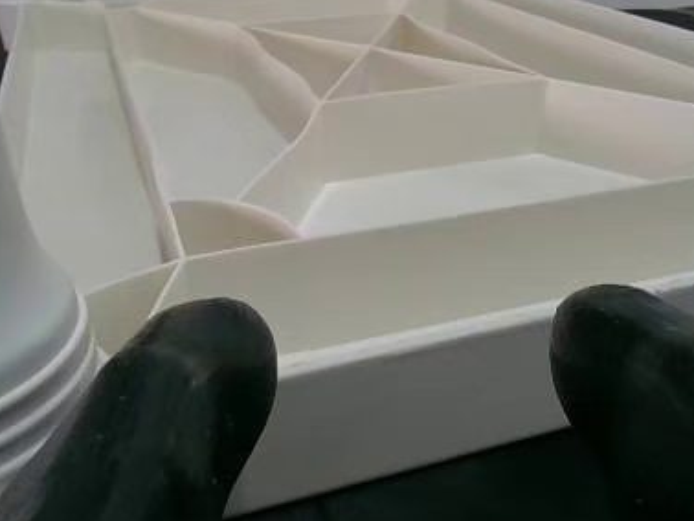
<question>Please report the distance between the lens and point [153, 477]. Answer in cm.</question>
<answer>6.0cm</answer>
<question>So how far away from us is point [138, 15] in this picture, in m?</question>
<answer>0.432m</answer>
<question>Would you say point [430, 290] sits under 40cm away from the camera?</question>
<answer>Yes</answer>
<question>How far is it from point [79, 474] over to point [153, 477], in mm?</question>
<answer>6mm</answer>
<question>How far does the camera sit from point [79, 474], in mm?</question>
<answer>59mm</answer>
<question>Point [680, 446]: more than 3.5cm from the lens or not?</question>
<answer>Yes</answer>
